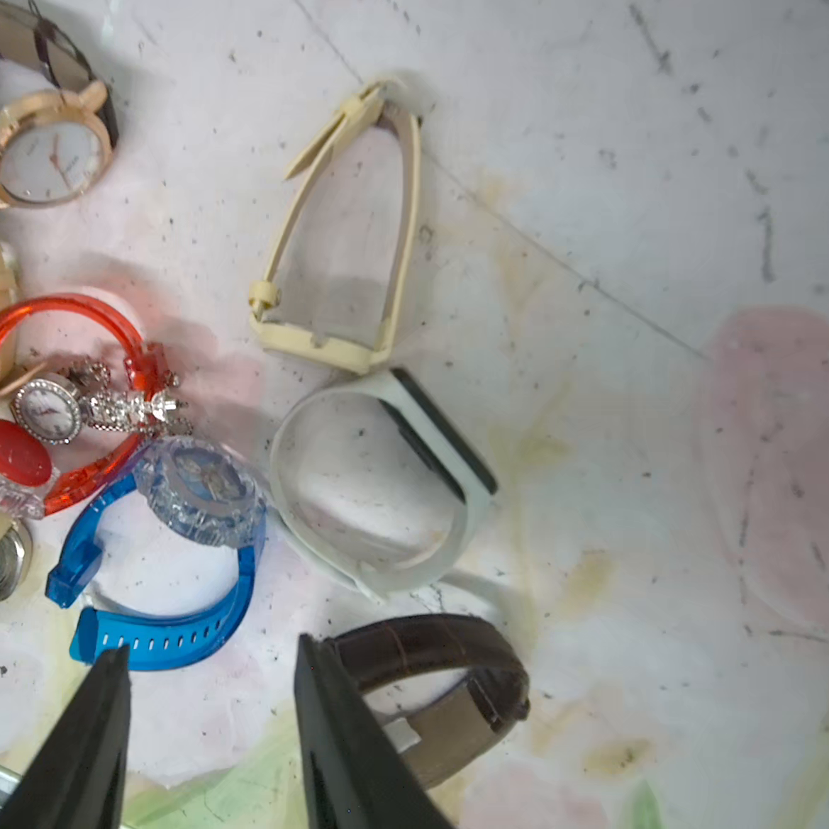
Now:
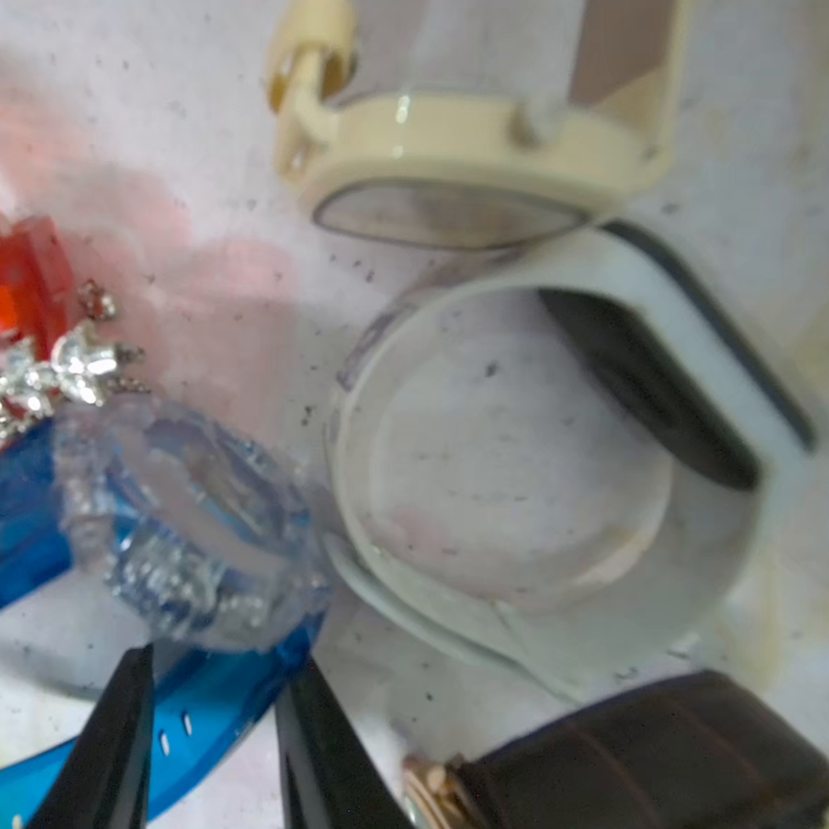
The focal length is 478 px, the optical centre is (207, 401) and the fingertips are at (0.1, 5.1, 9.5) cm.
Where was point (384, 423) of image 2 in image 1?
[306, 454]
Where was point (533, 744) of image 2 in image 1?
[364, 631]
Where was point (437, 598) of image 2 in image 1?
[322, 547]
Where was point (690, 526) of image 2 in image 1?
[455, 528]
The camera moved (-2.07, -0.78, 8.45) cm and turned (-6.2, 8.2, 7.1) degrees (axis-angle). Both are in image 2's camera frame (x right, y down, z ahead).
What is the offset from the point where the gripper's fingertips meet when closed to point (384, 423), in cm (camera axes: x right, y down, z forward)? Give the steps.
Match in image 1: (306, 454)
Lens distortion: small
Corrected for the turn = (306, 454) rotated by (6.2, -8.2, -7.1) degrees = (238, 393)
Shift in x = 238 - 384 = -146 px
Pixels from centre = 238 - 207 = 31 px
Depth = (focal length * move right - pixels from centre * move ahead) / shift = (478 * (-2.07) - 31 * 8.45) / (-146) = (-989.46 - 261.95) / (-146) = -1251.41 / (-146) = 8.6 cm
Right of the camera = (x - centre x) * depth / focal length = (384 - 207) * 8.6 / 478 = 3.2 cm
Down from the camera = (y - centre y) * depth / focal length = (423 - 401) * 8.6 / 478 = 0.4 cm
From the fingertips = (right, down, depth) - fingertips = (3.2, 0.4, 8.6) - (0.1, 5.1, 9.5) = (3.1, -4.7, -0.9) cm
Between the fingers? no
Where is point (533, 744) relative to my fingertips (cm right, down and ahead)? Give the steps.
Match in image 1: (364, 631)
Lens distortion: small
Corrected for the turn = (364, 631) rotated by (6.2, -8.2, -7.1) degrees = (308, 548)
Shift in x = 308 - 533 = -225 px
Pixels from centre = 308 - 207 = 101 px
Depth = (focal length * move right - pixels from centre * move ahead) / shift = (478 * (-2.07) - 101 * 8.45) / (-225) = (-989.46 - 853.45) / (-225) = -1842.91 / (-225) = 8.2 cm
Right of the camera ≈ 5.6 cm
Down from the camera ≈ 5.5 cm
From the fingertips = (right, down, depth) - fingertips = (5.6, 5.5, 8.2) - (0.1, 5.1, 9.5) = (5.5, 0.4, -1.3) cm
Between the fingers? no
